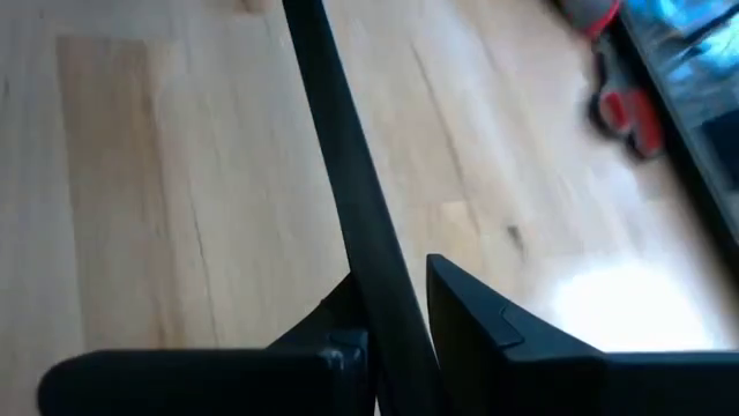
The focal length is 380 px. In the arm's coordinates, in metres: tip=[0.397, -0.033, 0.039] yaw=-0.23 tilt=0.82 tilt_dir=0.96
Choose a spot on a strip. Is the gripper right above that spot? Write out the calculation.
Strip: pixel (368, 260)
Spot straight below the gripper: (344, 300)
Error right in the picture ~ -0.022 m (as if seen from straight overhead; perspective puts the point's pixel right of the landing spot)
Error up in the picture ~ -0.005 m (as if seen from straight overhead; perspective puts the point's pixel above the landing spot)
Picture right, in the arm's axes = (cos(yaw), sin(yaw)) = (cos(-0.23), sin(-0.23)) = (0.974, -0.228)
Picture up, in the arm's axes = (-sin(yaw), cos(yaw)) = (0.228, 0.974)
Move = error right * picture right + error up * picture up = -0.022 * (0.974, -0.228) + (-0.005) * (0.228, 0.974) = (-0.023, 0.000) m
Target = tip + move = (0.397, -0.033) + (-0.023, 0.000) = (0.374, -0.033) m
Distance to move = sqrt((-0.023)**2 + 0.000**2) = 0.023 m
Lined up (within 0.02 m)? 0.023 >= 0.02, so no
